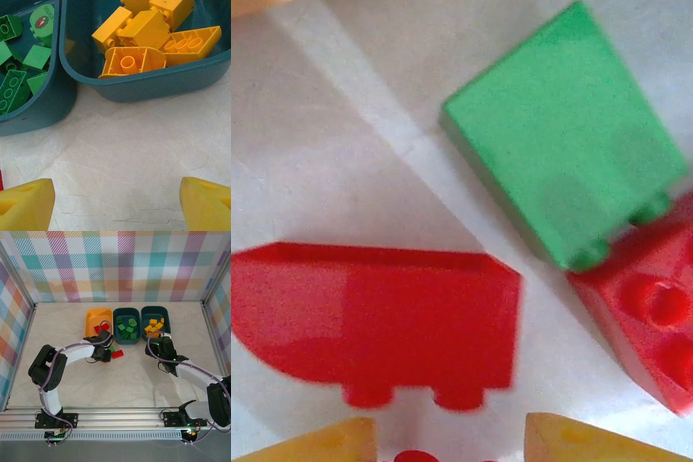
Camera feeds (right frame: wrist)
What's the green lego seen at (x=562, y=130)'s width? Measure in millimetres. About 32 mm across.
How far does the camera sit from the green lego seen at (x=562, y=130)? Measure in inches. That's 3.2 in.
